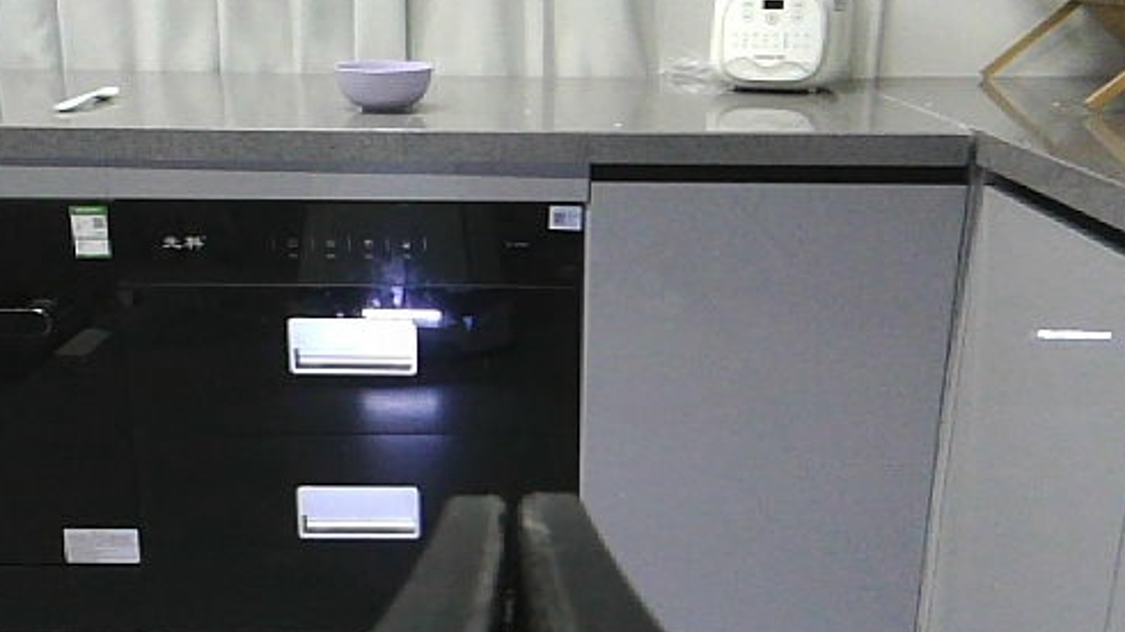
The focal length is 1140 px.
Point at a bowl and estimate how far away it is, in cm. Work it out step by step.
Pixel: (376, 85)
Endpoints: (340, 85), (427, 85)
Span in pixels = 427 - 340 = 87 px
Physical span ≈ 11.2 cm
Distance from the camera = focal length * physical span / span in pixels = 1140 * 11.2 / 87 = 146.8 cm
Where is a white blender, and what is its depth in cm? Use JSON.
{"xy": [780, 28], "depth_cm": 168.0}
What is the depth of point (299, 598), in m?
1.57
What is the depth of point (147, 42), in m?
1.97
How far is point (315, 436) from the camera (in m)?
1.50
